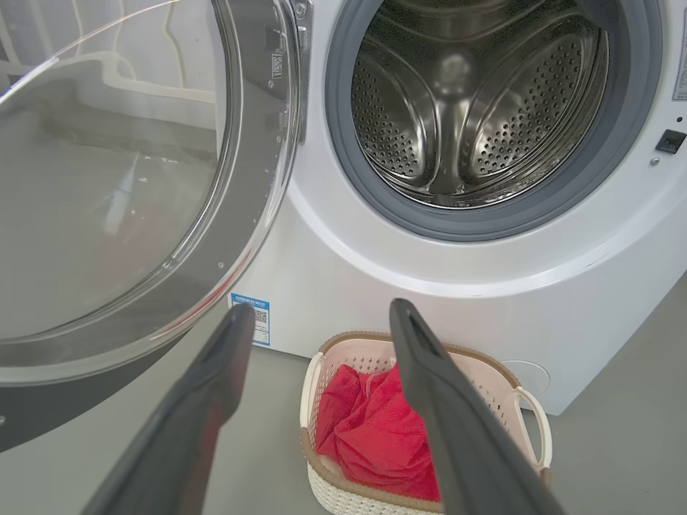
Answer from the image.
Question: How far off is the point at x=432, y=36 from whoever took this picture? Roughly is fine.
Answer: It's roughly 59 centimetres from the lens.

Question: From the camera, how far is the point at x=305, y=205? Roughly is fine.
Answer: Estimated at 45 centimetres.

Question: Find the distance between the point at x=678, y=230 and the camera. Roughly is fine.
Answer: Around 38 centimetres.

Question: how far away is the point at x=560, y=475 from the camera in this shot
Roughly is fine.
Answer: I'd estimate 52 centimetres.

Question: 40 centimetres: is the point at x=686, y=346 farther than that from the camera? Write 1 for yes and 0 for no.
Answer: 1

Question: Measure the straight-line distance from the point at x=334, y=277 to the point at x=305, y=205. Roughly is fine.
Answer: roughly 11 centimetres

